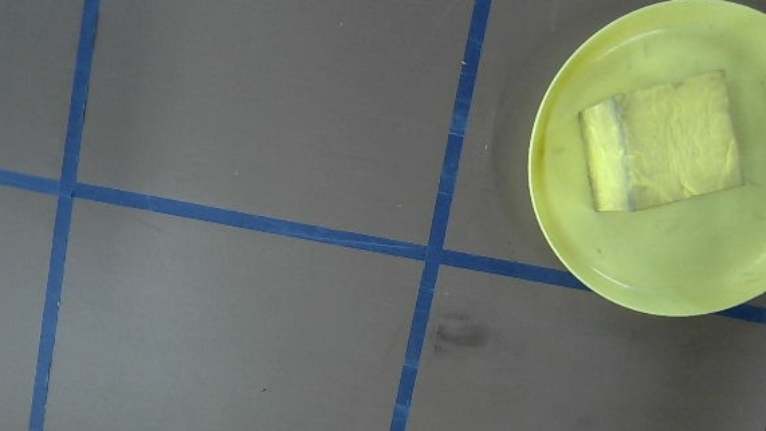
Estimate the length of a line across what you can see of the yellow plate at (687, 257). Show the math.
Physical span ≈ 17.8 cm
Opposite edges: (647, 7), (647, 312)
Span in pixels = 312 - 7 = 305 px
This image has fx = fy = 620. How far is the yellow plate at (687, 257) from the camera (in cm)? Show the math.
Distance from the camera = focal length × physical span / span in pixels = 620 × 17.8 / 305 = 36.2 cm
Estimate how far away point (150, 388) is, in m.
0.419
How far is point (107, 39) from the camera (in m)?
0.392
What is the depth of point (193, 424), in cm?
42.0
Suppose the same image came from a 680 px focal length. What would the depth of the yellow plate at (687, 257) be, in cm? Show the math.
Distance from the camera = focal length × physical span / span in pixels = 680 × 17.8 / 305 = 39.7 cm
